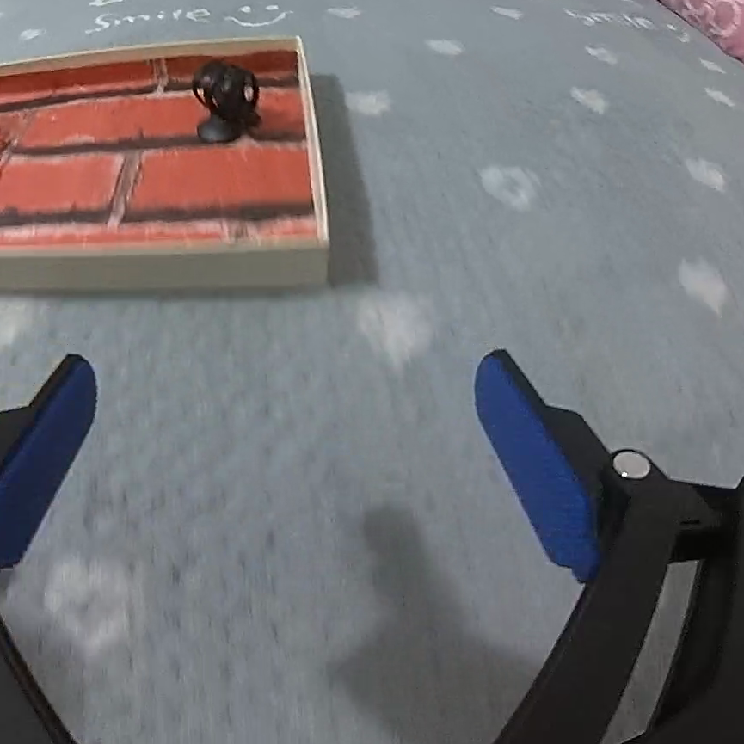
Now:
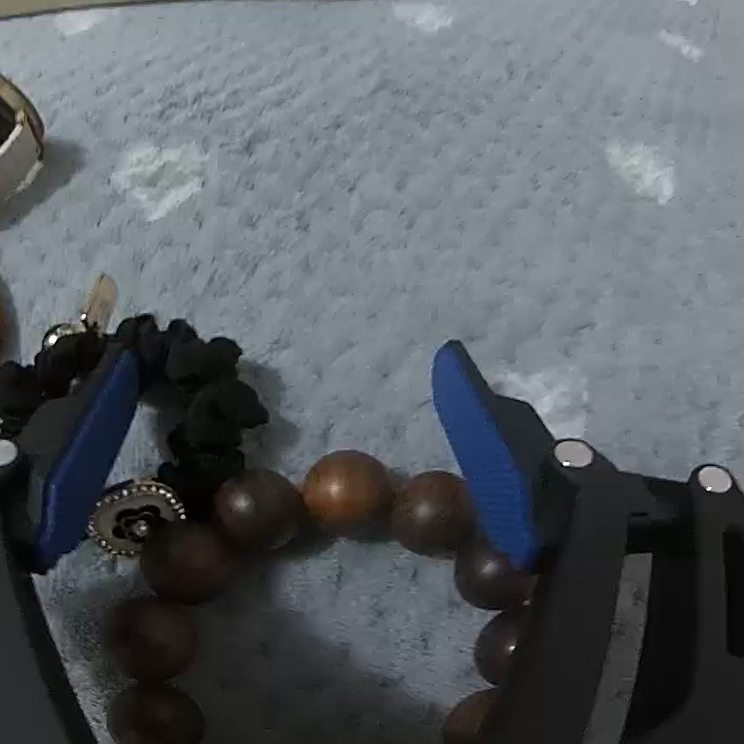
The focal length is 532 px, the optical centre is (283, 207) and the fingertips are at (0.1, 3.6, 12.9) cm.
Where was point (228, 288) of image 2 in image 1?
[157, 731]
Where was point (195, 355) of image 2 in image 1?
out of view
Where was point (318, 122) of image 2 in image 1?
[250, 541]
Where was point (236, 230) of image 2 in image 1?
[164, 676]
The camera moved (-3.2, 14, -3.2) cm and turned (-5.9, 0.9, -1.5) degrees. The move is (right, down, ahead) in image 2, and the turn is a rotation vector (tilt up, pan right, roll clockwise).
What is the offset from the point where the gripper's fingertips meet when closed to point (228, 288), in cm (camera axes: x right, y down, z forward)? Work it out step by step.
In image 1: (157, 731)
Lens distortion: too large to triangulate
Depth ~ 15.5 cm
Right of the camera = (x - centre x) * depth / focal length = (228 - 283) * 15.5 / 532 = -1.6 cm
Down from the camera = (y - centre y) * depth / focal length = (288 - 207) * 15.5 / 532 = 2.4 cm
Offset = (right, down, depth) - fingertips = (-1.6, 2.4, 15.5) - (0.1, 3.6, 12.9) = (-1.7, -1.2, 2.6) cm
Between the fingers? no
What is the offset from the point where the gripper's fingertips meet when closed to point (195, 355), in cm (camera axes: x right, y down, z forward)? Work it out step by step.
In image 1: out of view, so can't triangulate
Depth ~ 12.0 cm
Right of the camera ~ -2.1 cm
Down from the camera ~ 3.5 cm
Offset = (right, down, depth) - fingertips = (-2.1, 3.5, 12.0) - (0.1, 3.6, 12.9) = (-2.2, -0.1, -0.9) cm
Between the fingers? maybe
